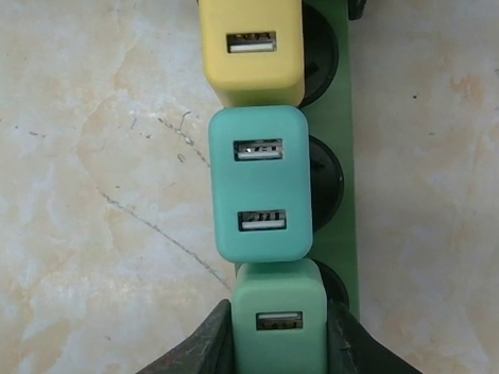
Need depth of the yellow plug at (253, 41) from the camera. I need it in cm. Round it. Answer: The depth is 11cm.
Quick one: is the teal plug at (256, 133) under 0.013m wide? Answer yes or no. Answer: no
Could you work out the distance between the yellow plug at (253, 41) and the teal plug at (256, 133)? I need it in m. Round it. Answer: 0.02m
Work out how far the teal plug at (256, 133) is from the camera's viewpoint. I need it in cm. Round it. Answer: Somewhere near 11cm.
